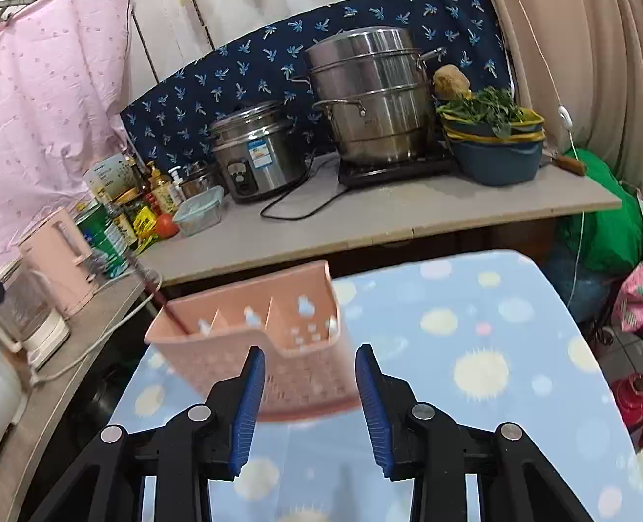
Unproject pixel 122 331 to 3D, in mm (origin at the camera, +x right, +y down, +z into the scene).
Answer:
(-492, 168, 618)

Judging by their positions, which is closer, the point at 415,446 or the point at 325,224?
the point at 415,446

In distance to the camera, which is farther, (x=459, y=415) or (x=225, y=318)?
(x=225, y=318)

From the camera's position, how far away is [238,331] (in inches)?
8.86

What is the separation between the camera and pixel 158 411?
35.1 cm

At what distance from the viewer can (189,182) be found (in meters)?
0.968

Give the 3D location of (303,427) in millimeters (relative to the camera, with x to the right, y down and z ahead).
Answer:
(-18, 176, 285)

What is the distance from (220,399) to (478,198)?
0.585 meters

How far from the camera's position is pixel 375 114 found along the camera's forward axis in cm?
58.8

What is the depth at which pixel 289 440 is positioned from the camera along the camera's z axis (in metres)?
0.275

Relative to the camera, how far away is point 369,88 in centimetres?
55.7

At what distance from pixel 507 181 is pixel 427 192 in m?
0.180

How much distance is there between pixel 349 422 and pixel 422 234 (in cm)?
33.8

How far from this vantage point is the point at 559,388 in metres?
0.216

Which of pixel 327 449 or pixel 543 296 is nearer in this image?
pixel 327 449

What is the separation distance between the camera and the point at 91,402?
1.548ft

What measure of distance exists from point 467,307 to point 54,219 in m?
0.864
